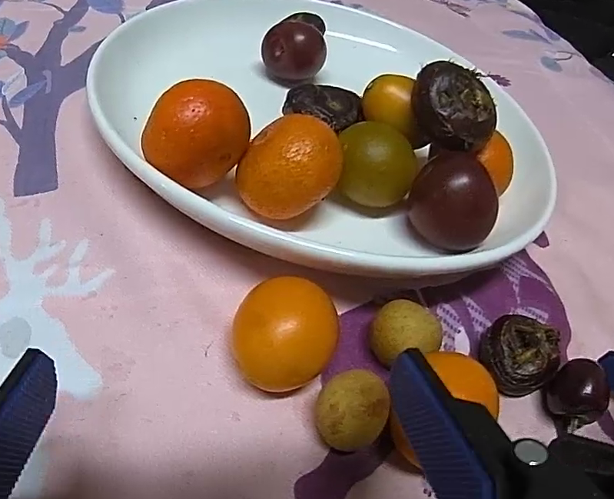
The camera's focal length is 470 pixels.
point column 272, row 244 camera range: 152 mm
point column 536, row 391 distance from viewpoint: 179 mm
distant one of the white plate seen at column 151, row 48, point column 366, row 367: the white plate seen at column 151, row 48
